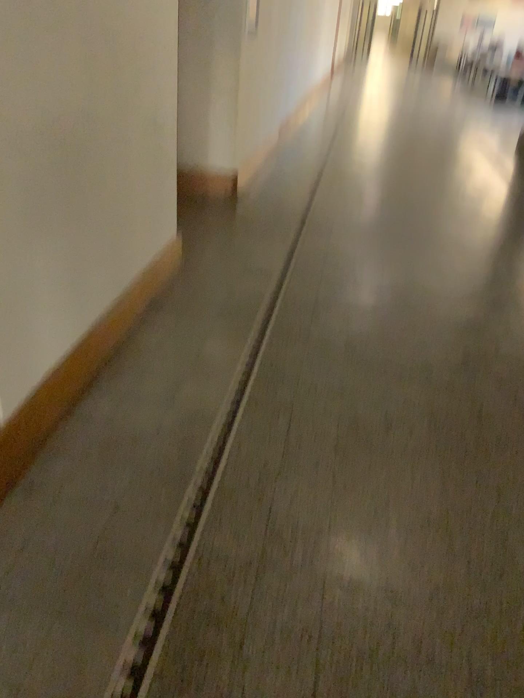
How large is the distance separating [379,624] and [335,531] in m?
0.33

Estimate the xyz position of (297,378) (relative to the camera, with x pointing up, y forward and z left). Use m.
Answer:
(-0.17, 2.64, -0.17)

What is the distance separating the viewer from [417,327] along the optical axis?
3168 mm

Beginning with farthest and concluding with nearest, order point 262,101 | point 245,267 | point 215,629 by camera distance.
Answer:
point 262,101
point 245,267
point 215,629

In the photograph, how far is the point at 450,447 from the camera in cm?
230

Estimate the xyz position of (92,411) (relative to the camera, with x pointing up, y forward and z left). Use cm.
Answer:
(-28, 231, 67)

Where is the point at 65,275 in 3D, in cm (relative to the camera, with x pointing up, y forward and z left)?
(25, 215, 73)

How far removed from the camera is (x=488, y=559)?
183 centimetres

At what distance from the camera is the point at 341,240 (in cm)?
408

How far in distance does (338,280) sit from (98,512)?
7.19ft

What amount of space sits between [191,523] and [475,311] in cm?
225

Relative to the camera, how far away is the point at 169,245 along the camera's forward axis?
3322 millimetres

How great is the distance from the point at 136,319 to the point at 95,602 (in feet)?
5.28

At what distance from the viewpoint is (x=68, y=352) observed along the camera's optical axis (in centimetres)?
224

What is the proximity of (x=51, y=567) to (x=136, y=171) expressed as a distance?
1.82 metres

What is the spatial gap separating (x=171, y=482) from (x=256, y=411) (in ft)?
1.73

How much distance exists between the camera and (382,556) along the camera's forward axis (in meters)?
1.81

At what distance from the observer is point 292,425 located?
2342 millimetres

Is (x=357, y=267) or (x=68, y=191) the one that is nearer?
(x=68, y=191)

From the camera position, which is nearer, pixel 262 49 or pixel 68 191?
pixel 68 191

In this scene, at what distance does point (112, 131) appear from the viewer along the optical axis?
2.37 metres

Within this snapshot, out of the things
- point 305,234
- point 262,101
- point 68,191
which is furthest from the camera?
point 262,101

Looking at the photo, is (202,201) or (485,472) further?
(202,201)
